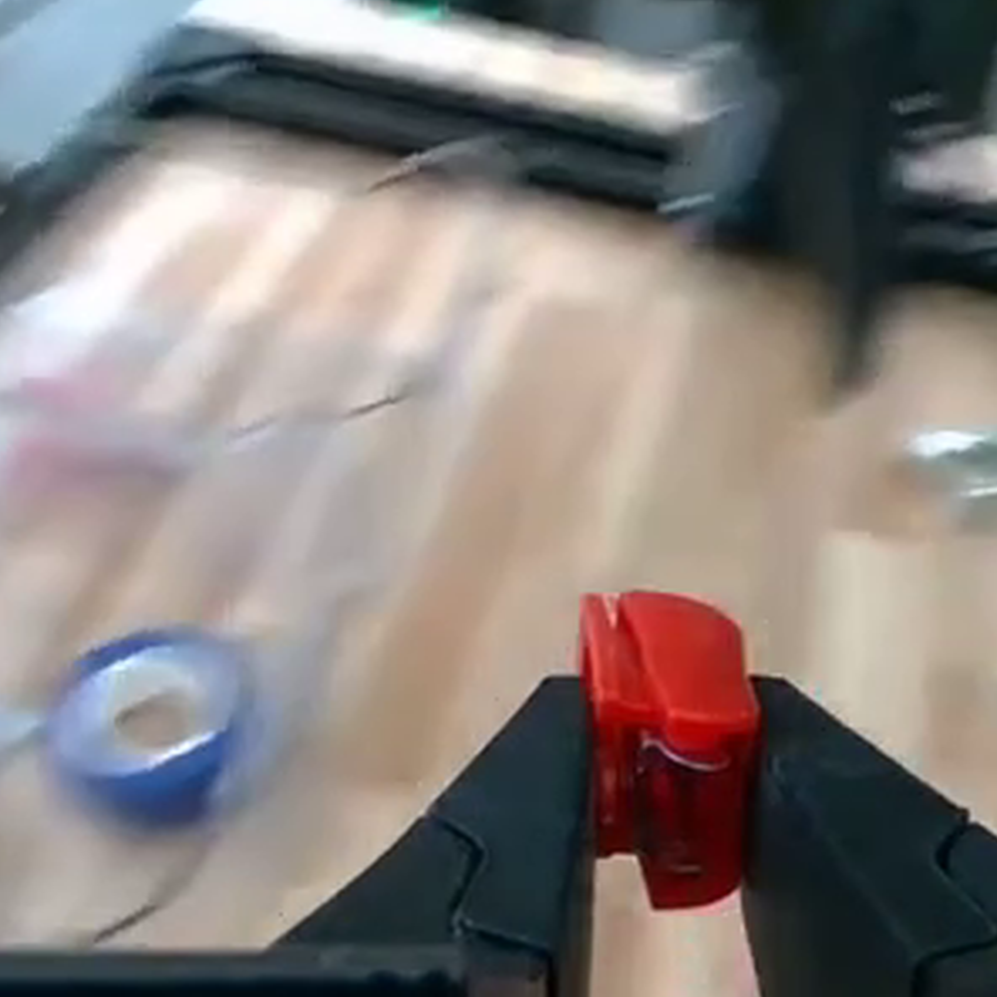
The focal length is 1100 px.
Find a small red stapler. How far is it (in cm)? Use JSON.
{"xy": [661, 746], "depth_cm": 9.5}
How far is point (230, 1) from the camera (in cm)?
73.3
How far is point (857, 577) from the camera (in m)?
0.465
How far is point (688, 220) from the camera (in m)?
0.629
